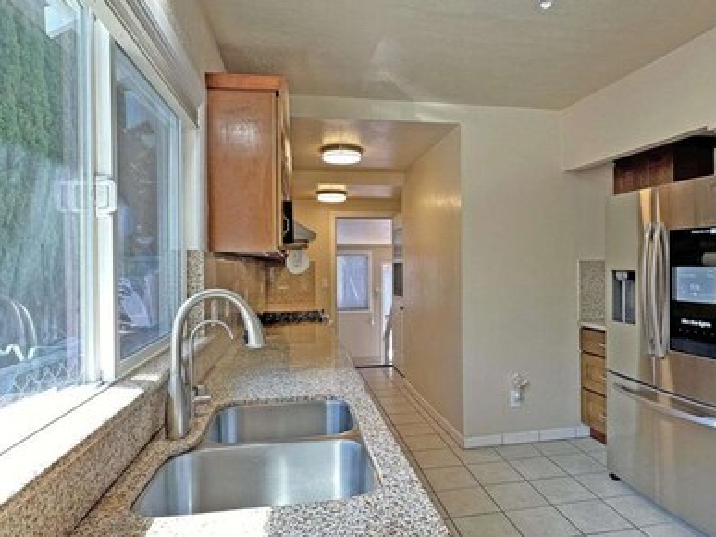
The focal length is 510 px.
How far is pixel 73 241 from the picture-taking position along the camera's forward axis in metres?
1.31

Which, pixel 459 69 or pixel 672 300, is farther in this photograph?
pixel 459 69

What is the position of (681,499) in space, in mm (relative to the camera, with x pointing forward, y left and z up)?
(2414, -1633, -1154)

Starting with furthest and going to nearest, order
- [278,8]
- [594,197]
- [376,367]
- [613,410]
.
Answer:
1. [376,367]
2. [594,197]
3. [613,410]
4. [278,8]

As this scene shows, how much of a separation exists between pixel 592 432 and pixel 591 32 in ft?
9.14

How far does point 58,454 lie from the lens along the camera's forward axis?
2.87ft

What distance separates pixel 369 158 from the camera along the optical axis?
188 inches

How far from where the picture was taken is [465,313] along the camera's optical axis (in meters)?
3.65

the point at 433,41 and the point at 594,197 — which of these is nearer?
the point at 433,41

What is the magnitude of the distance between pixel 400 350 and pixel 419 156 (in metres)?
2.49

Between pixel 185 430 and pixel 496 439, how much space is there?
2838mm

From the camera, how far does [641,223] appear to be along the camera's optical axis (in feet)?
8.91

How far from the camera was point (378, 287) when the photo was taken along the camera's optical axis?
8.04 metres

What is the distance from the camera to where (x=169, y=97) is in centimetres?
198

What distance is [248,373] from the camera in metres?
2.23

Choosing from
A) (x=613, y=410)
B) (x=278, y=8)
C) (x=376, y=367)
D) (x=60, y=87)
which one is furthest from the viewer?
(x=376, y=367)

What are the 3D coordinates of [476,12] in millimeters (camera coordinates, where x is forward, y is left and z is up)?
(2331, -566, 1205)

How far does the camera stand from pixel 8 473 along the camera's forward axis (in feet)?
2.62

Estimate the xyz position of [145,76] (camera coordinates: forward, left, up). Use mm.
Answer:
(1748, 699, 640)

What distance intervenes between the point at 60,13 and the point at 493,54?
221 cm

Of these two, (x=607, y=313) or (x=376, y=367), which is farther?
(x=376, y=367)

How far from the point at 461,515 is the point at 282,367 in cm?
128

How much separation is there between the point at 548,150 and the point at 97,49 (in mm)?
3229
